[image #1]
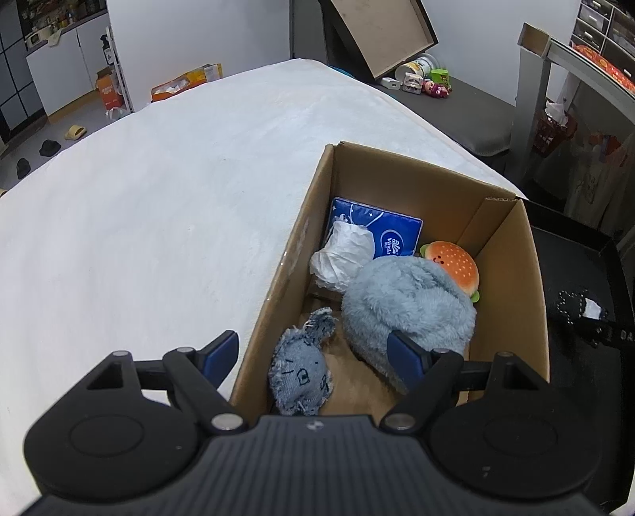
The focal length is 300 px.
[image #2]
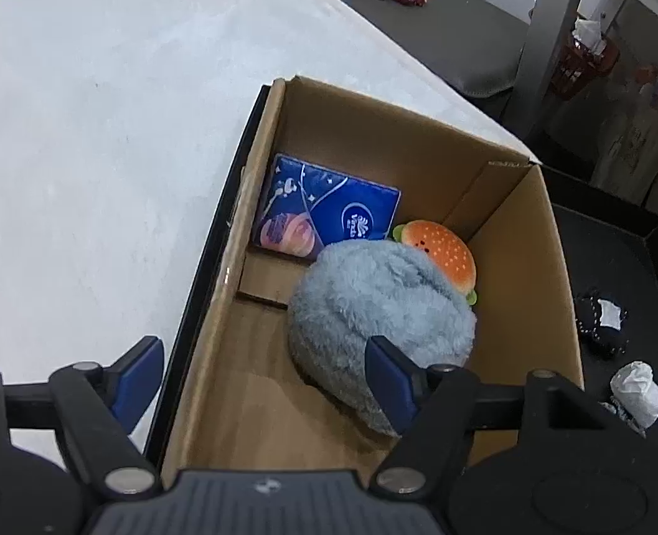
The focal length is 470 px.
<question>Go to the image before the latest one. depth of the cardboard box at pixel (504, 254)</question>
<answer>From the lens, the cardboard box at pixel (504, 254) is about 18 centimeters away.</answer>
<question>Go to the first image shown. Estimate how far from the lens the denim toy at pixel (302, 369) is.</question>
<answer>The photo places the denim toy at pixel (302, 369) at a depth of 15 centimeters.</answer>
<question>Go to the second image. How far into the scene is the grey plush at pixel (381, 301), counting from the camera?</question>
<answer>Measured from the camera, the grey plush at pixel (381, 301) is 19 centimeters away.</answer>
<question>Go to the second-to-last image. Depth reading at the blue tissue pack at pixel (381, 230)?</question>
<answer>From where the picture was taken, the blue tissue pack at pixel (381, 230) is about 21 centimeters away.</answer>
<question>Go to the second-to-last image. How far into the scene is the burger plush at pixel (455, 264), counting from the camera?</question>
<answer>By my estimate, the burger plush at pixel (455, 264) is 21 centimeters from the camera.</answer>
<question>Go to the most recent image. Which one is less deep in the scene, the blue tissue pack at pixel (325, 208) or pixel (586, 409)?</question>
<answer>Of the two, the blue tissue pack at pixel (325, 208) and pixel (586, 409), the one nearest the camera is pixel (586, 409).</answer>
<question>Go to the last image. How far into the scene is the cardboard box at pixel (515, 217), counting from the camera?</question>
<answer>The range from the camera to the cardboard box at pixel (515, 217) is 25 centimeters.</answer>
